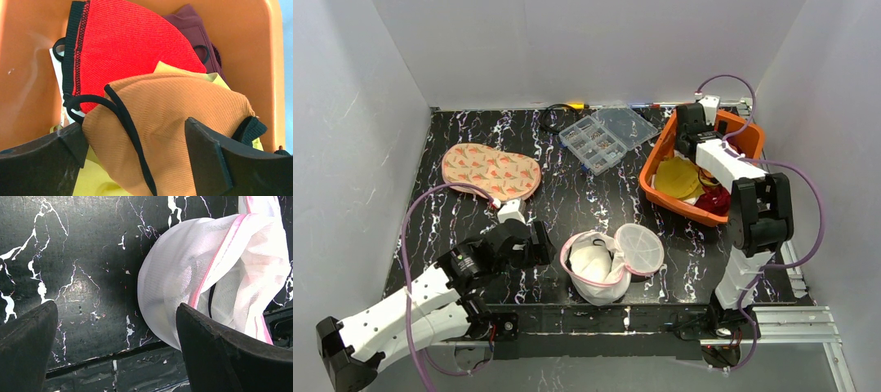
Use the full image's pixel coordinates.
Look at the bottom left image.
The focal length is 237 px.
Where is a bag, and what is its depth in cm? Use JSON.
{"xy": [198, 271], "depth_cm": 17.0}
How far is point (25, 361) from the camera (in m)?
0.101
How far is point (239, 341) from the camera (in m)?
0.084
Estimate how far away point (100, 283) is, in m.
0.265
